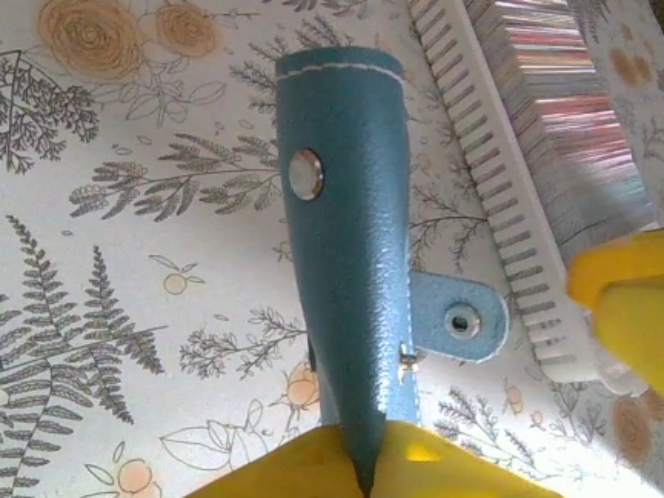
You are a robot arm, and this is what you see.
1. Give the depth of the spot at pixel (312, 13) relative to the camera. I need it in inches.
12.3 inches
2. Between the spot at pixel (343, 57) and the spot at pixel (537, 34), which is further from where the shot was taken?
the spot at pixel (537, 34)
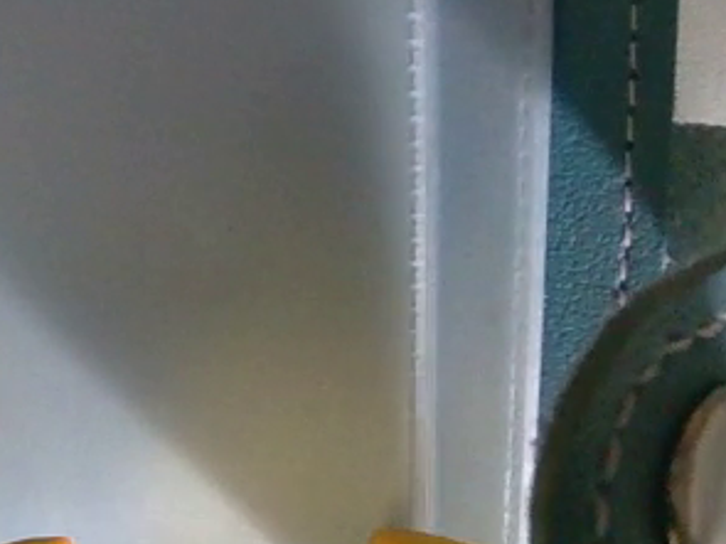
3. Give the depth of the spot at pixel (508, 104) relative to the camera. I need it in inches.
3.2 inches
